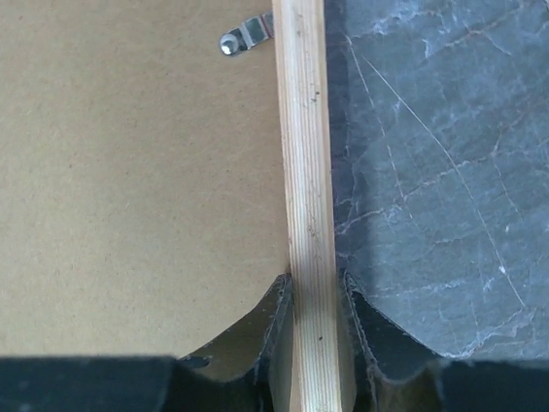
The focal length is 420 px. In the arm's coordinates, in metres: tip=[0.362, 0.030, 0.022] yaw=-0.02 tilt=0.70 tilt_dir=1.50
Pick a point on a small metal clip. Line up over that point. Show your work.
Small metal clip: pixel (254, 31)
Going straight down, the gripper lands at: (315, 281)
Error right in the image ≈ -0.020 m
Error up in the image ≈ 0.086 m
Image right, in the arm's axes = (cos(yaw), sin(yaw)) = (cos(-0.02), sin(-0.02)) = (1.000, -0.020)
Image up, in the arm's axes = (-sin(yaw), cos(yaw)) = (0.020, 1.000)
Move = error right * image right + error up * image up = -0.020 * (1.000, -0.020) + 0.086 * (0.020, 1.000) = (-0.018, 0.086) m
New position = tip + move = (0.362, 0.030) + (-0.018, 0.086) = (0.344, 0.116) m
Distance to move = sqrt((-0.018)^2 + 0.086^2) = 0.088 m
Already lined up (within 0.02 m)? 0.088 >= 0.02, so no
